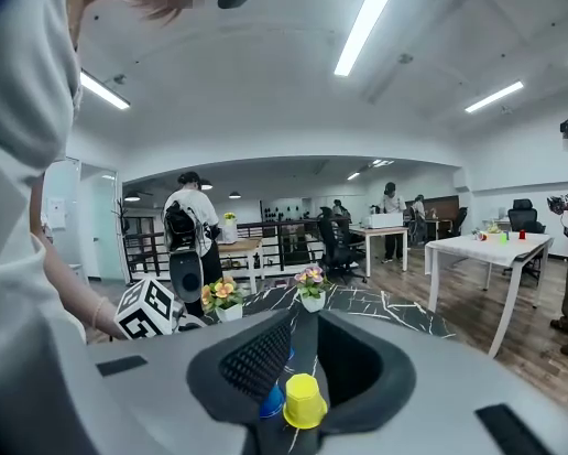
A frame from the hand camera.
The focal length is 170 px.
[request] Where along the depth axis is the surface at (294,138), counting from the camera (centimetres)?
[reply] Depth: 261.0 cm.
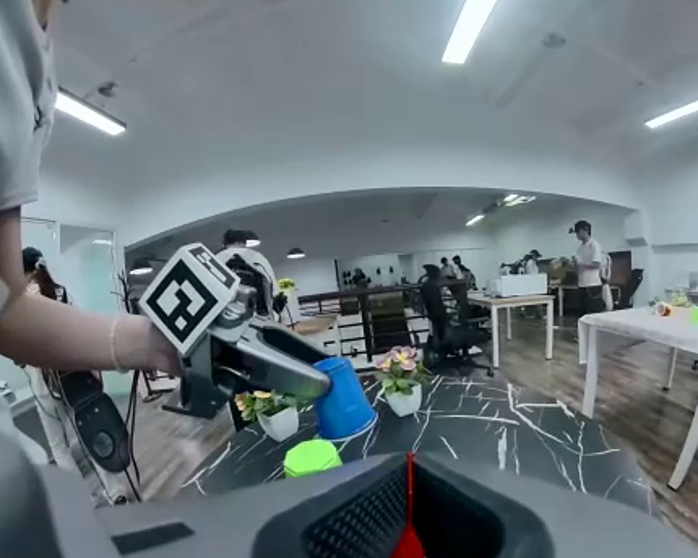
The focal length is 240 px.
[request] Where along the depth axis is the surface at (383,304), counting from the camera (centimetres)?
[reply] Depth: 347.4 cm.
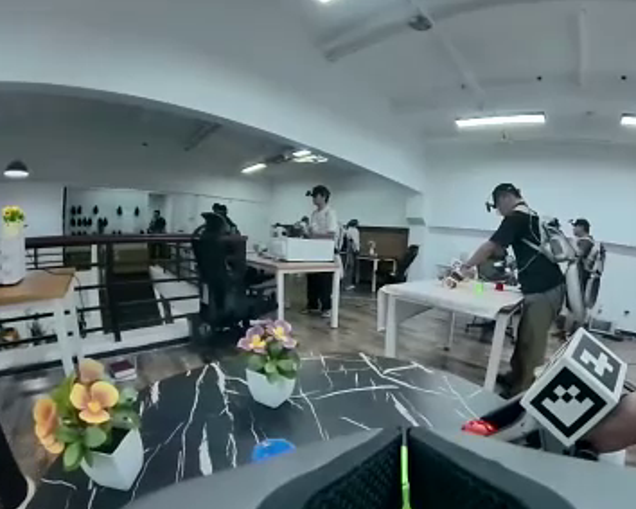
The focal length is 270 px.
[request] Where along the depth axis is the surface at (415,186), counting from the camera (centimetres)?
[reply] Depth: 464.6 cm.
